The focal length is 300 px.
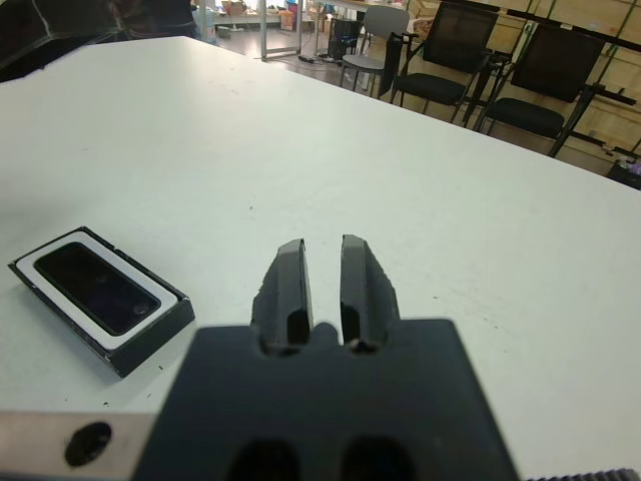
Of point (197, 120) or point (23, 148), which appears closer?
point (23, 148)

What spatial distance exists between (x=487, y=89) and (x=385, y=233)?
2.29 m

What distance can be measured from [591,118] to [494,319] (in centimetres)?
238.5

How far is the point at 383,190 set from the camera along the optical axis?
0.35m

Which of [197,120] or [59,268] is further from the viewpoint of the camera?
[197,120]

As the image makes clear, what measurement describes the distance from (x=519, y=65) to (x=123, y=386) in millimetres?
2492

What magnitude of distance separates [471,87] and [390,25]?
690mm

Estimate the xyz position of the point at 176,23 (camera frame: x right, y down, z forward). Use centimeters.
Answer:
(-103.5, -156.8, 196.3)

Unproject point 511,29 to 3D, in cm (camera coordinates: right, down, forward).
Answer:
(115.7, -145.9, 186.8)

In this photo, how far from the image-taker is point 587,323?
0.24 metres

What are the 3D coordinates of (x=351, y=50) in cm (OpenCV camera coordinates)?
(22.3, -229.1, 328.9)

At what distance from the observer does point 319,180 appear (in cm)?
34.6

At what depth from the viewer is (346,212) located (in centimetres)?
30.4

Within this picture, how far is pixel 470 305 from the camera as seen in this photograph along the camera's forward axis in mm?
235

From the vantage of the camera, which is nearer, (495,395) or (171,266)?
(495,395)

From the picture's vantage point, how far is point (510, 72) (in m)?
1.90

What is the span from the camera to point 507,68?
1933 millimetres

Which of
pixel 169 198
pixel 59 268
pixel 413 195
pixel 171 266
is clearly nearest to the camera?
pixel 59 268

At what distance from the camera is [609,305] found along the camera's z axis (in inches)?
10.23

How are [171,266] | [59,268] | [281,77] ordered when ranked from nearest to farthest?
[59,268] → [171,266] → [281,77]

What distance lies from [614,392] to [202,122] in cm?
52.3

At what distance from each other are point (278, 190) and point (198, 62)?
560 mm

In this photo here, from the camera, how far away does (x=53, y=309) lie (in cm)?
16.3
